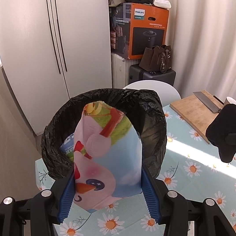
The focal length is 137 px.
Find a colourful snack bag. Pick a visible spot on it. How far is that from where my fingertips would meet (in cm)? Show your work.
Where the fingertips would meet: at (108, 169), depth ≈ 13.1 cm
Colourful snack bag: at (107, 158), depth ≈ 8.4 cm
Ahead = object depth - fingertip depth = 8.4 - 13.1 = -4.7 cm
Right of the fingertips ≈ -0.1 cm
Down from the fingertips ≈ -1.9 cm
Distance = sqrt(ahead^2 + right^2 + down^2) = sqrt((-4.7)^2 + (-0.1)^2 + (-1.9)^2) = 5.1 cm
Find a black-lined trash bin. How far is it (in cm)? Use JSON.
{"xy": [153, 122], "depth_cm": 29.5}
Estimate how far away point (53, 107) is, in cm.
130.8
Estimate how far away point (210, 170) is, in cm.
35.9
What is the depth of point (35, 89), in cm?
107.3
